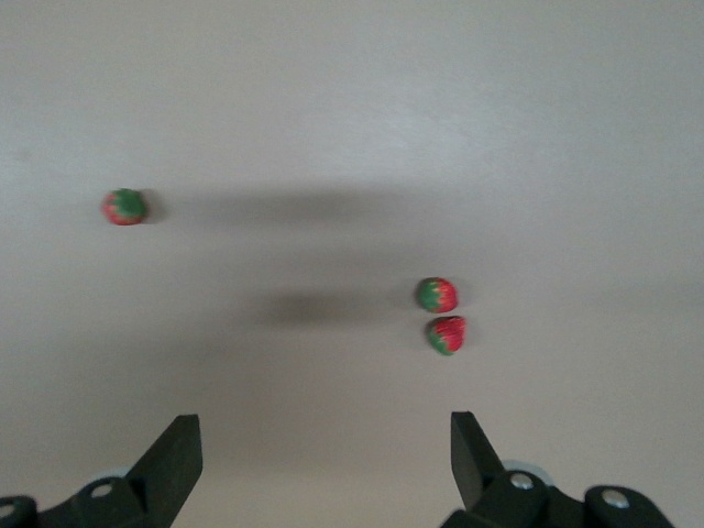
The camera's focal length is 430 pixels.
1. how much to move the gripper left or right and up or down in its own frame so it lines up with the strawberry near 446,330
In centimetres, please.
right: 9.5, down: 2.4
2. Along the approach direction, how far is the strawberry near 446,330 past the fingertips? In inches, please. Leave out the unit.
8.6
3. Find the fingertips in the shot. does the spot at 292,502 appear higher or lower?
lower
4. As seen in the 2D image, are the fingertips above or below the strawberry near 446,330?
below
